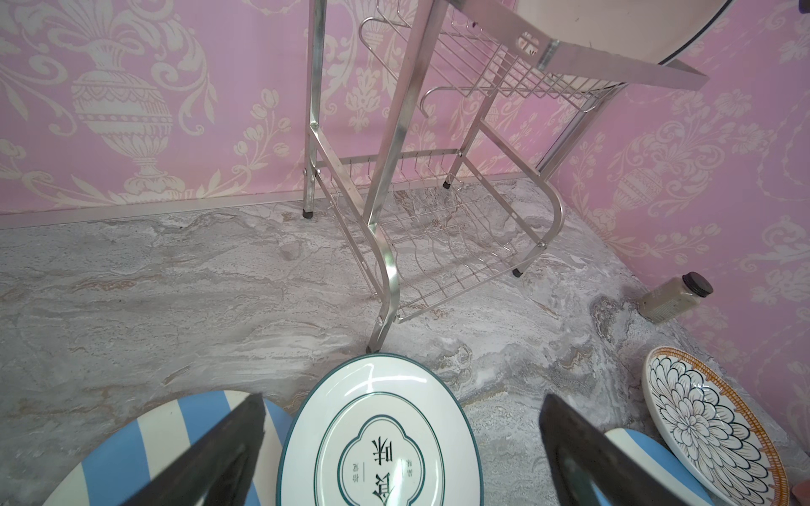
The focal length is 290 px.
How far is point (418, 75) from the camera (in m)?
0.180
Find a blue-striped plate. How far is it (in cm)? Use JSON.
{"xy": [141, 448], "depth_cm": 24.1}
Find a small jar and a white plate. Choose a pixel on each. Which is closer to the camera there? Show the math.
Small jar: at (681, 292), depth ~ 50.5 cm
White plate: at (381, 441), depth ~ 30.0 cm
Comparison: 30.0 < 50.5
Answer: white plate
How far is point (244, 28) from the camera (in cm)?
31.3
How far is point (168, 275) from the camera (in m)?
0.337
